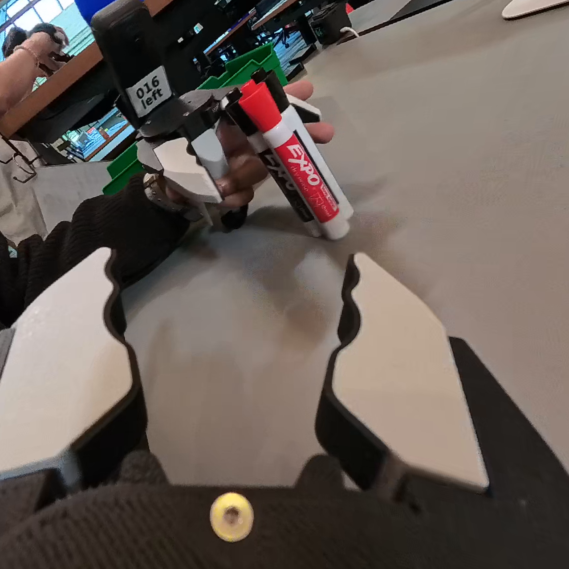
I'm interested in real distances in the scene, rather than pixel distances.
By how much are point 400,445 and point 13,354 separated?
82 millimetres

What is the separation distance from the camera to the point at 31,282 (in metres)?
0.349

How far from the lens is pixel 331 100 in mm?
486

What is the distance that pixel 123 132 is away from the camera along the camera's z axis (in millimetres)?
3306

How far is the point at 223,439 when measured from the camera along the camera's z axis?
0.198 m

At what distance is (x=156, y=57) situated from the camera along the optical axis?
27.1 centimetres

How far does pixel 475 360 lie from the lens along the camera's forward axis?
0.090m

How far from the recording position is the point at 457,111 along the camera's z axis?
0.300m

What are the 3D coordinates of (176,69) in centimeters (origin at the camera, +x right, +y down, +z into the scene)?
(-24.9, -48.5, 76.0)

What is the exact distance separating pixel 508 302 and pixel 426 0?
58.6 cm

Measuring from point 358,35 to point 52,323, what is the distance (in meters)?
0.738

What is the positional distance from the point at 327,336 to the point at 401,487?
144 millimetres

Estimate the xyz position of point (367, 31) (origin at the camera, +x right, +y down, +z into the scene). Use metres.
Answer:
(0.138, -0.444, 0.639)

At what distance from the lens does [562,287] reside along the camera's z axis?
166mm

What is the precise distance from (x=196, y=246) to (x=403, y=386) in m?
0.352

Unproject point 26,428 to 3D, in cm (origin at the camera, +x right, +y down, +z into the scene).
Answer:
(-4.7, 2.6, 6.0)

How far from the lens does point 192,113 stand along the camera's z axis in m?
0.281

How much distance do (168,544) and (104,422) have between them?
2.6 centimetres
